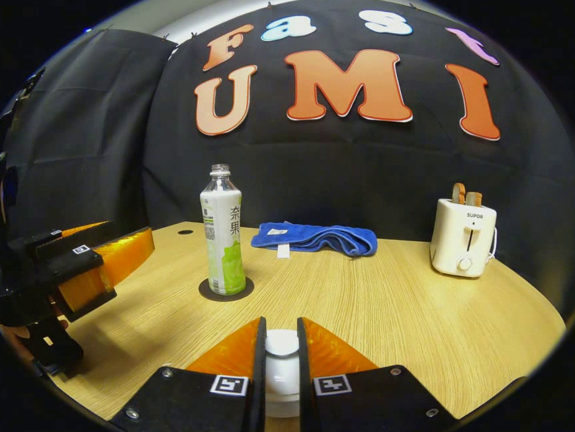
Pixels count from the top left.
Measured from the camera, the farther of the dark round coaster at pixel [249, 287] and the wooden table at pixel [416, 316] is the dark round coaster.
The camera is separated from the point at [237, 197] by 0.278 m.
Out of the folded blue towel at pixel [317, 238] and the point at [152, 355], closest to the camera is the point at [152, 355].
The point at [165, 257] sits 0.435 m from the camera.
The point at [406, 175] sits 0.499 m from the camera.
